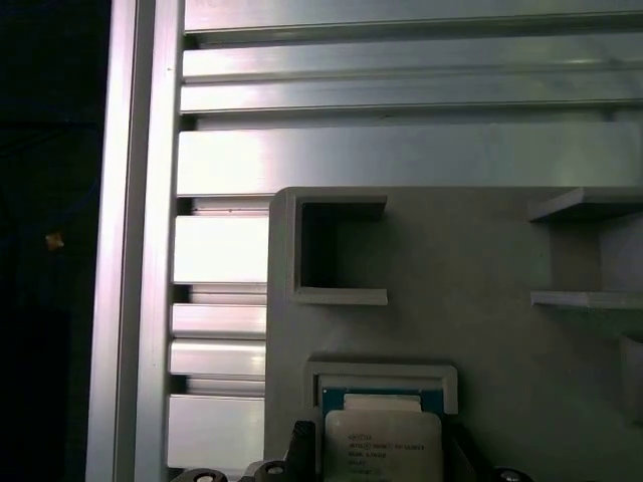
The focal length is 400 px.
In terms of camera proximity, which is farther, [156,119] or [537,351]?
[156,119]

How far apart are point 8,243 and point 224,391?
48.31 inches

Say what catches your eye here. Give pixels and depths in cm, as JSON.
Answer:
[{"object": "cpu", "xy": [381, 440], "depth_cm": 13.9}, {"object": "tray", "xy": [452, 250], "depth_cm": 16.2}, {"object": "ribbed aluminium worktop", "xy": [220, 250], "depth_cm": 17.8}]

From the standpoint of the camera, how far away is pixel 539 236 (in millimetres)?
160

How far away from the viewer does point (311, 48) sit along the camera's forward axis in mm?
182

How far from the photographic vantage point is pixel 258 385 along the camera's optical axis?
6.77 inches

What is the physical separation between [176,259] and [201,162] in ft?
0.151

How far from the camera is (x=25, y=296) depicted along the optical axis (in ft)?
3.509

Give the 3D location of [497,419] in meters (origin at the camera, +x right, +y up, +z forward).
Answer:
(0.069, -0.068, 0.155)

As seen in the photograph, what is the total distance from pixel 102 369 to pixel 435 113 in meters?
0.187

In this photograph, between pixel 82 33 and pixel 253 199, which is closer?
pixel 253 199

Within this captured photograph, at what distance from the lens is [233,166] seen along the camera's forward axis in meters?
0.180

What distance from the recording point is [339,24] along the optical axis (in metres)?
0.181

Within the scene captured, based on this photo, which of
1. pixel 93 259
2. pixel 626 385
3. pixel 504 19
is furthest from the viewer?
pixel 93 259

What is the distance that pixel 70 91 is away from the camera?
110.9 cm

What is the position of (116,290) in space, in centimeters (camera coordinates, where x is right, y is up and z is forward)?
(-9.4, -2.0, 17.9)

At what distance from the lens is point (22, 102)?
3.671ft

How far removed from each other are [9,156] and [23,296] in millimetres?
397
